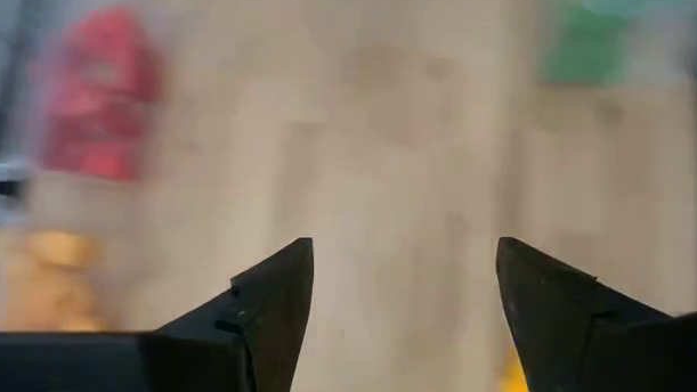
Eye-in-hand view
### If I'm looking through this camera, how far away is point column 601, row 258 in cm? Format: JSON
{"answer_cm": 33.3}

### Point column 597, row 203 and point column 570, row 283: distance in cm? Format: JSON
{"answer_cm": 33.0}

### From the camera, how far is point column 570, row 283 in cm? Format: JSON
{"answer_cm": 7.4}

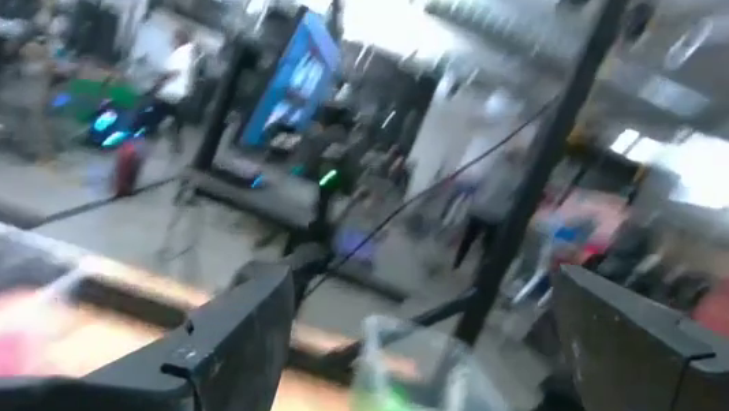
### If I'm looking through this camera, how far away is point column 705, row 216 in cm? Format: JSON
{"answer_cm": 386.5}

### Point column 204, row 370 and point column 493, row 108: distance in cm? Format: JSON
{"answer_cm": 472.1}

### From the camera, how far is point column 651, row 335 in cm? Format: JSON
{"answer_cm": 6.8}

